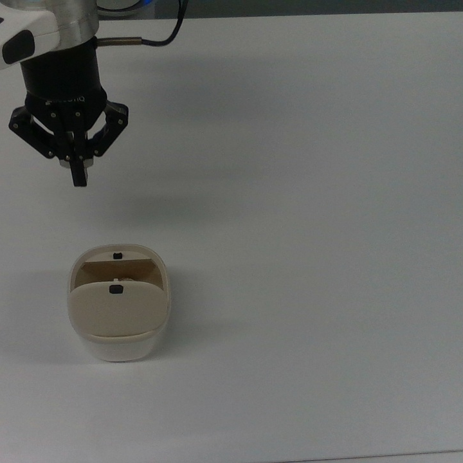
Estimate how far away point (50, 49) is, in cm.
52.8
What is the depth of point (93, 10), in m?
0.520
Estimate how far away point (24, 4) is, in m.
0.488
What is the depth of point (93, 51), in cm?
55.3
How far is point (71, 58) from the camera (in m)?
0.534
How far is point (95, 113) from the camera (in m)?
0.600
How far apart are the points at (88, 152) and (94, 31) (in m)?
0.146
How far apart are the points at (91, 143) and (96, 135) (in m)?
0.013
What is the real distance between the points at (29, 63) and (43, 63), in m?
0.017
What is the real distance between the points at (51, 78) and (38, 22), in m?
0.063
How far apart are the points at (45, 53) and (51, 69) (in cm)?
2.2
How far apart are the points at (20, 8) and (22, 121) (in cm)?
14.1
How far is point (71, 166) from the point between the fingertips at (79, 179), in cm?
2.9
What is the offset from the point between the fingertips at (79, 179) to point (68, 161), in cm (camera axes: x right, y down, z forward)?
-0.8, -1.7, -3.2
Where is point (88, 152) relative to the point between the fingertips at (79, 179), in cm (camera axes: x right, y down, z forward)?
1.5, -2.7, -3.6
